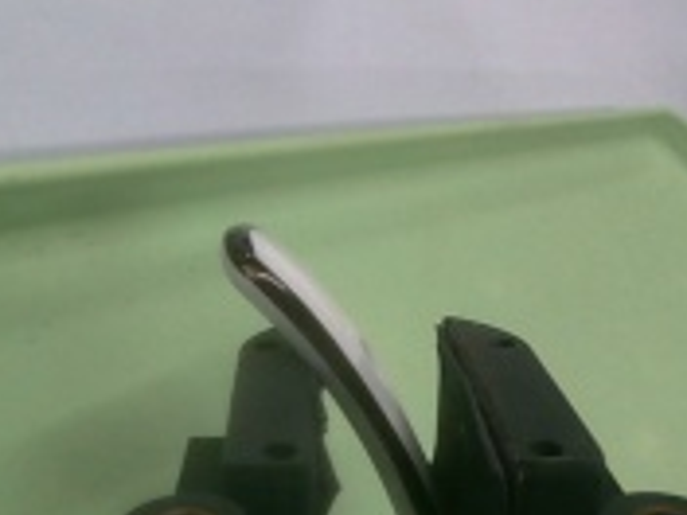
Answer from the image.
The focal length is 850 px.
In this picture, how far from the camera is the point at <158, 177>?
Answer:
5.2 inches
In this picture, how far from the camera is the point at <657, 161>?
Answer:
12.5 inches
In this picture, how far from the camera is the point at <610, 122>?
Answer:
10.8 inches
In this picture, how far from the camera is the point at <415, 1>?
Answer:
9.8 inches
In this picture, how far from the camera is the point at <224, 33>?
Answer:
7.2 inches
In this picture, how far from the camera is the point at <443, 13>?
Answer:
10.2 inches
